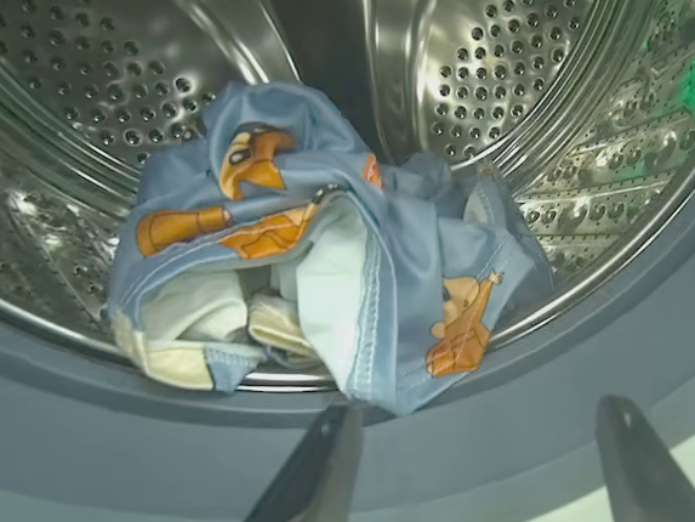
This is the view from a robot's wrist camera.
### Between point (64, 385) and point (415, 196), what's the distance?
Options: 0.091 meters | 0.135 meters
0.135 meters

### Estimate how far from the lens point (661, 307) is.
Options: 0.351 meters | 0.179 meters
0.179 meters

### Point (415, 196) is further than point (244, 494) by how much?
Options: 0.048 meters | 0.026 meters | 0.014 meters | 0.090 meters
0.048 meters

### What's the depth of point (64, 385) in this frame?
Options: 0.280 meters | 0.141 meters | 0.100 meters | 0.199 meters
0.199 meters

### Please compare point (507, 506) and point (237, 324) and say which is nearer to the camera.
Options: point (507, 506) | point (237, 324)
point (507, 506)

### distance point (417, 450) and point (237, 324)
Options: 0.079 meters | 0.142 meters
0.079 meters

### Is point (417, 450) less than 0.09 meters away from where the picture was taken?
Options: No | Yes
No

